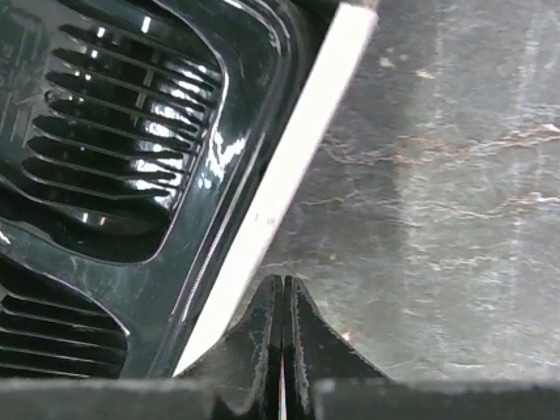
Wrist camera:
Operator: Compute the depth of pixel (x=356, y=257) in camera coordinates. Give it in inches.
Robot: 6.1 in
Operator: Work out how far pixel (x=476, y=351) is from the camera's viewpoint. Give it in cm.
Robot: 16.0 cm
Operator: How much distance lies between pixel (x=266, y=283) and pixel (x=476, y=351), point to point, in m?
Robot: 0.073 m
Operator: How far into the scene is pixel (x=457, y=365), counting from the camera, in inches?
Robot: 6.4 in
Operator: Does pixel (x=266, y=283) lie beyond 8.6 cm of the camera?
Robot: yes
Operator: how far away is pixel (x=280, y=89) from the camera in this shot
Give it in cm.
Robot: 10.9 cm
